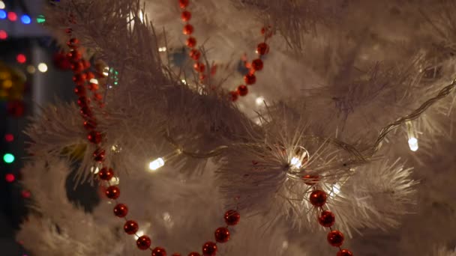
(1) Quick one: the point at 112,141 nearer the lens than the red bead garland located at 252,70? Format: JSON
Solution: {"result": true}
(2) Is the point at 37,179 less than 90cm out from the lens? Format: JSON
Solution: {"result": true}
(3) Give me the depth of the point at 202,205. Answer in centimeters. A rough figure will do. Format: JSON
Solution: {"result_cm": 39}
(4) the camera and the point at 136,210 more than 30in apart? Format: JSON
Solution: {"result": false}
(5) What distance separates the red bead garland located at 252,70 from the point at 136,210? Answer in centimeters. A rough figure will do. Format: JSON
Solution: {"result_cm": 14}
